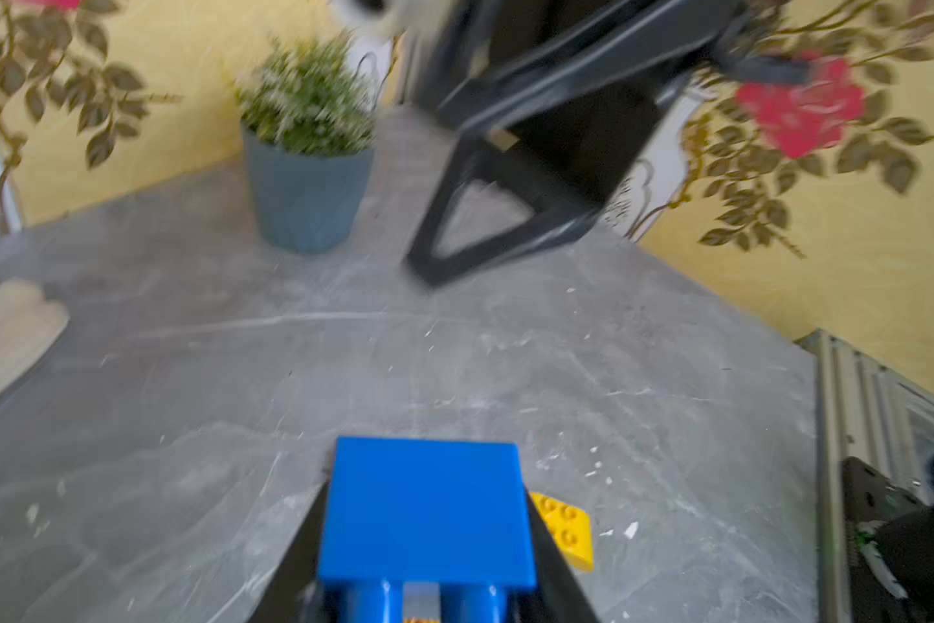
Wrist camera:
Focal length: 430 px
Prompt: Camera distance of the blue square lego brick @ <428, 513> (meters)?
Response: 0.065

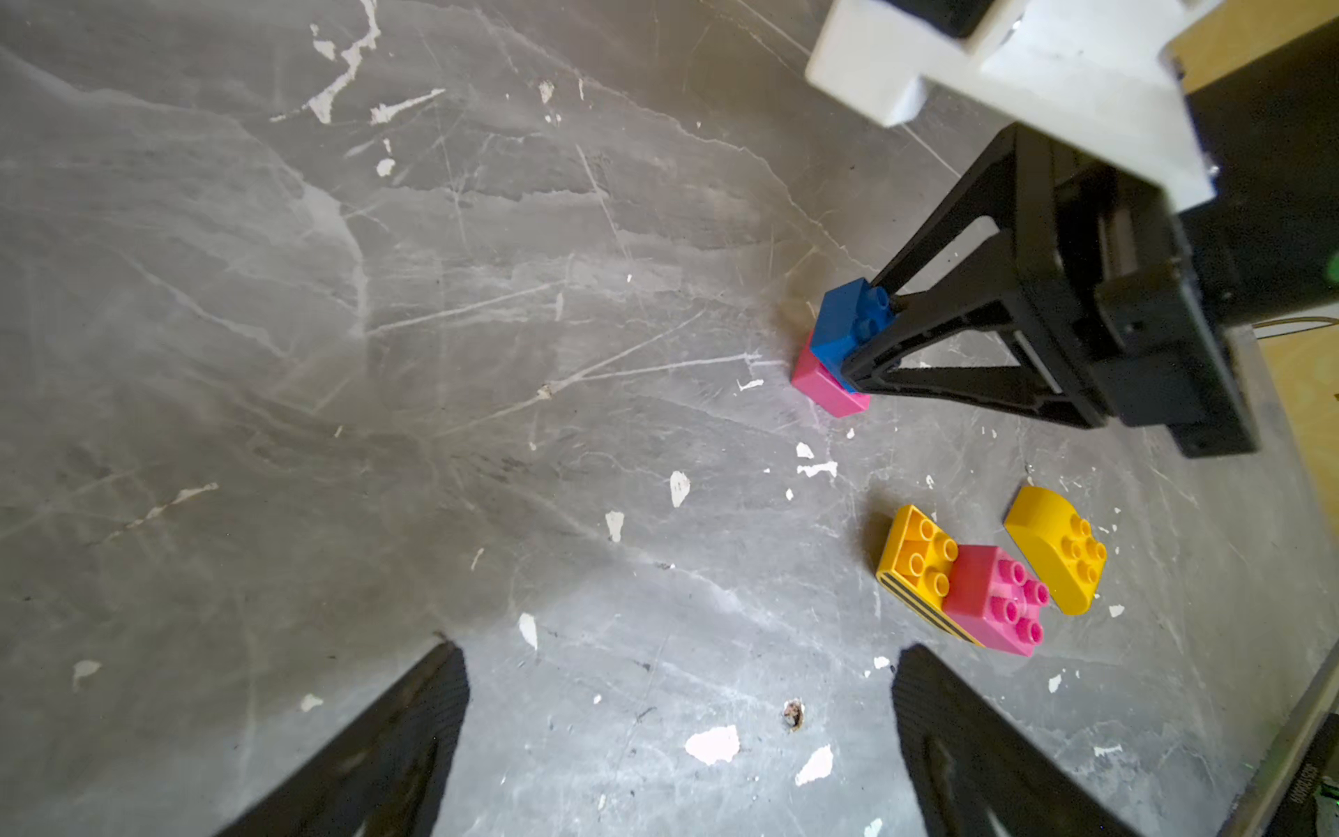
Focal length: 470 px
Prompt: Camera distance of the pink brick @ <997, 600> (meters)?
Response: 0.193

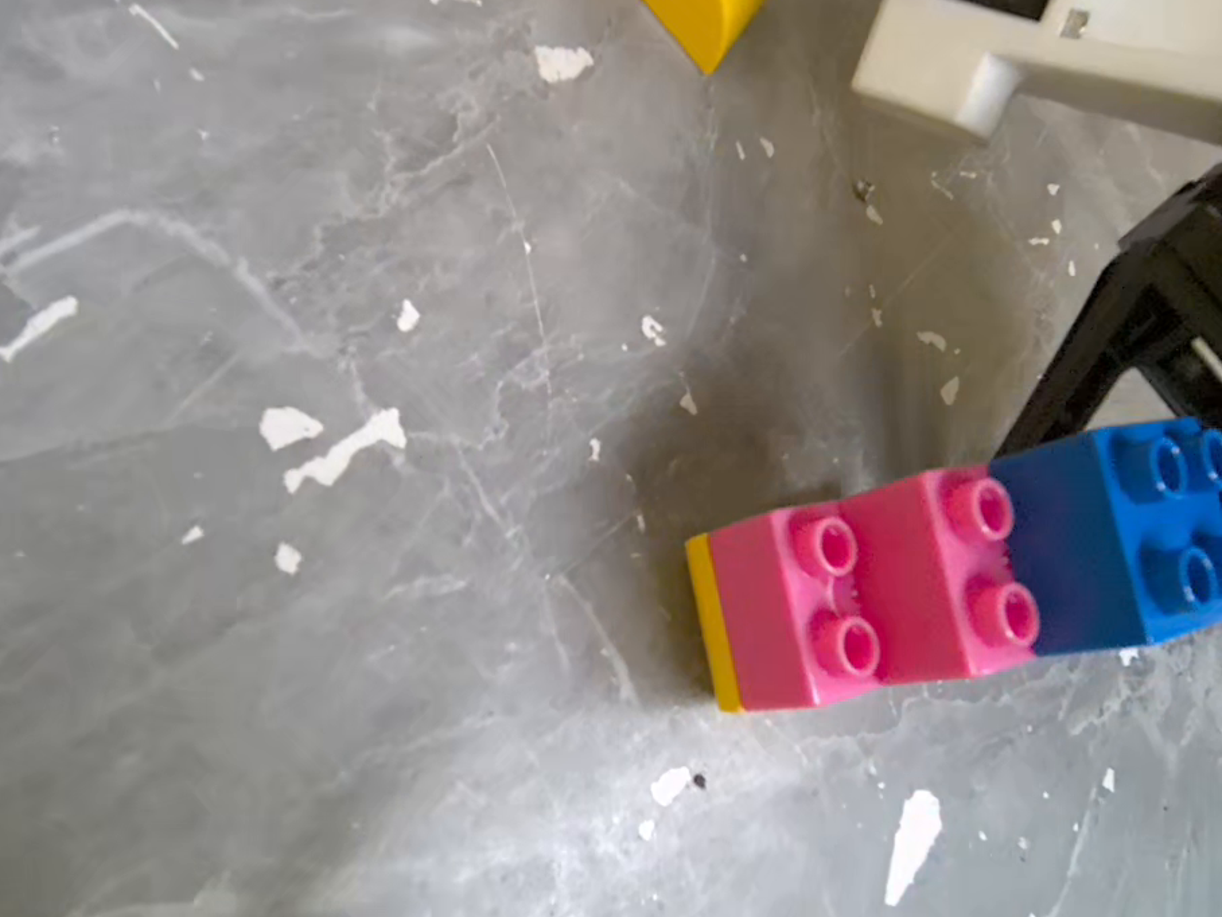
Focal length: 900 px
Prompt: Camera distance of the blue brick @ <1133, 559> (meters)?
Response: 0.134

